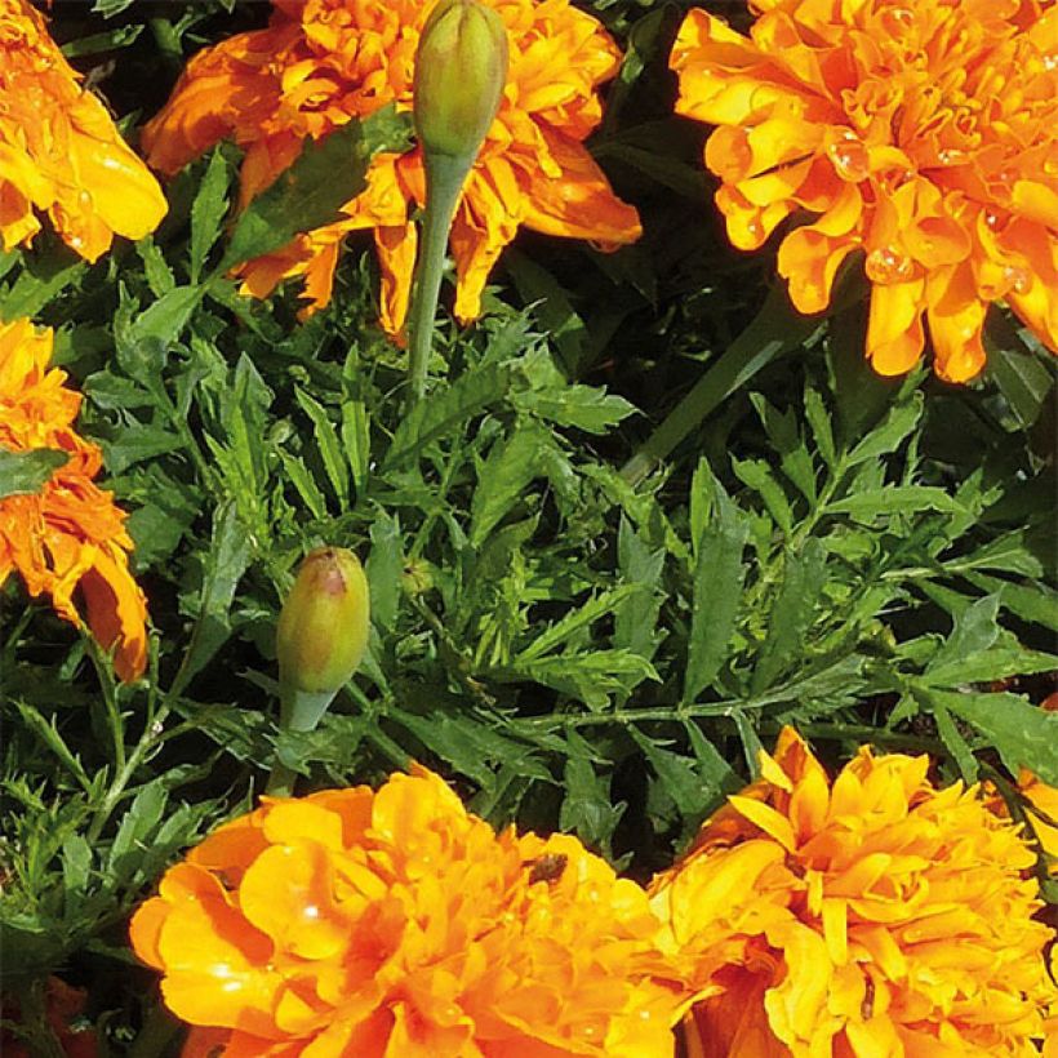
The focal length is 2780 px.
The span of the bud on stem at (318,643) along its longest direction is 3 centimetres.
The span of the bud on stem at (318,643) from edge to edge is 1 centimetre.
The segment joining the green stem at (431,259) and the pointed leaflet at (715,595) has a length of 5 centimetres.
